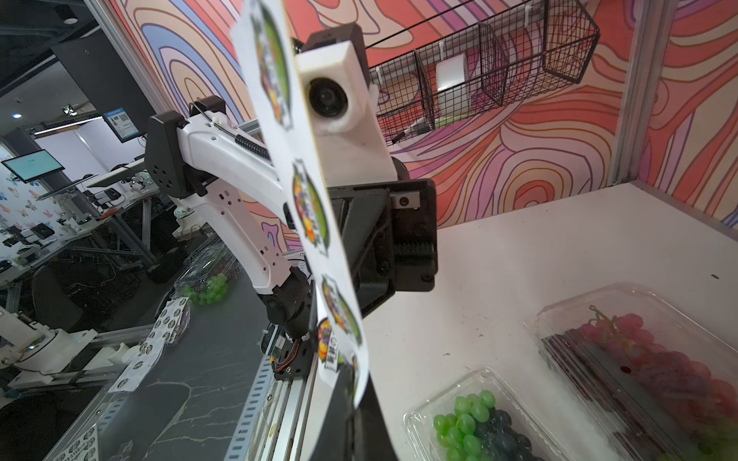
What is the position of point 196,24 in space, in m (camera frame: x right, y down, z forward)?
(-0.338, -0.405, 0.545)

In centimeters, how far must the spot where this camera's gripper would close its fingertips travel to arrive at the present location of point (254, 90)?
9.6

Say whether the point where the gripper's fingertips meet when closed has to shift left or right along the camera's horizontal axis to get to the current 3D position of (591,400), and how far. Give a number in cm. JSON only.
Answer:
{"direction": "right", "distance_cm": 26.9}

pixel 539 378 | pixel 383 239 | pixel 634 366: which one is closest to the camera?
pixel 383 239

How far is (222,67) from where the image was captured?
58.3 cm

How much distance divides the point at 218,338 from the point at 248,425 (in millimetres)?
255

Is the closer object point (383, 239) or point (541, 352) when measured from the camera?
point (383, 239)

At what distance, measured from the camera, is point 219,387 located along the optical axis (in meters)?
0.52

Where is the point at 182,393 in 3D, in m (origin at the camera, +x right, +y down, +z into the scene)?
(-0.361, 0.315, 0.535)

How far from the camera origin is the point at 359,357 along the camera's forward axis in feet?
0.26

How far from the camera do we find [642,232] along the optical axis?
0.48 m

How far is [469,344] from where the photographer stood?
424 mm

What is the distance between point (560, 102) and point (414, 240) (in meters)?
0.64

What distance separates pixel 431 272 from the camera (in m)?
0.18

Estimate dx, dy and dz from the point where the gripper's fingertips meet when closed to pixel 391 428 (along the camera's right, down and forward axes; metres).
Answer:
(0.049, 0.212, 0.272)

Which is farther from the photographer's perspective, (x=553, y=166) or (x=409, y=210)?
(x=553, y=166)

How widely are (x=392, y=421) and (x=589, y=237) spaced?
496 mm

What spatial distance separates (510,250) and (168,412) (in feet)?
2.49

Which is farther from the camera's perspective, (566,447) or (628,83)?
(628,83)

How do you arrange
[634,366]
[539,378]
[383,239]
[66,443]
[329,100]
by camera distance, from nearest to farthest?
[329,100]
[383,239]
[634,366]
[539,378]
[66,443]

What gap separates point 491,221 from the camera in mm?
639

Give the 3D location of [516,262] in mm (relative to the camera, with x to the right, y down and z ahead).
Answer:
(323, 61, 520)

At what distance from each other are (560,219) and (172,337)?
3.158 feet

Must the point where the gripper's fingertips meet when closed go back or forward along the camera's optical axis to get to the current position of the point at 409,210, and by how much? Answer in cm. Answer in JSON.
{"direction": "forward", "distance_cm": 7.9}

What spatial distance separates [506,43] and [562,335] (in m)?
0.50

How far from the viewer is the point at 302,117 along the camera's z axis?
0.06 metres

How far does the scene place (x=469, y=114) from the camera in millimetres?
484
